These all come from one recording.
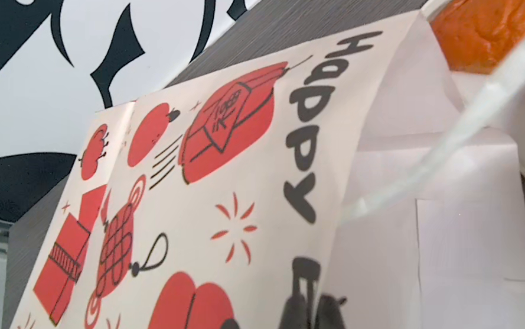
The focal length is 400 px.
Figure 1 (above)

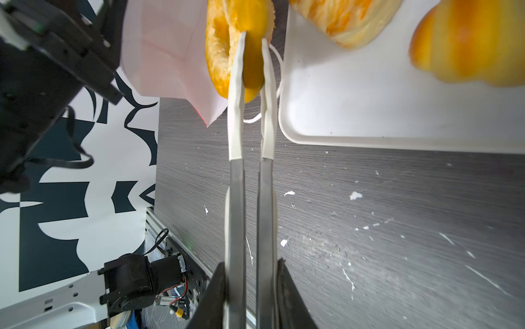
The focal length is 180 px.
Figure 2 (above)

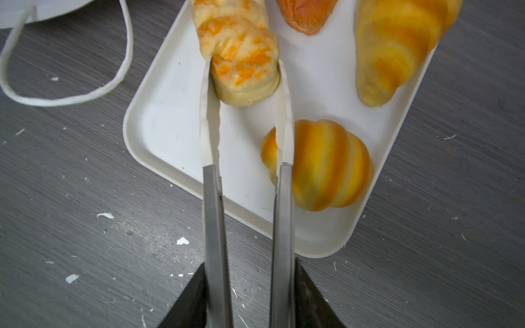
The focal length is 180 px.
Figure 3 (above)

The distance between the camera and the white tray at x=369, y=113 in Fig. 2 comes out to 16.9 centimetres.
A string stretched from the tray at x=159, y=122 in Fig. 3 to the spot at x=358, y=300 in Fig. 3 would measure 24.3 centimetres.
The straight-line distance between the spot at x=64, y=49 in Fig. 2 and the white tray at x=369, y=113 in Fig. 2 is 24.5 centimetres.
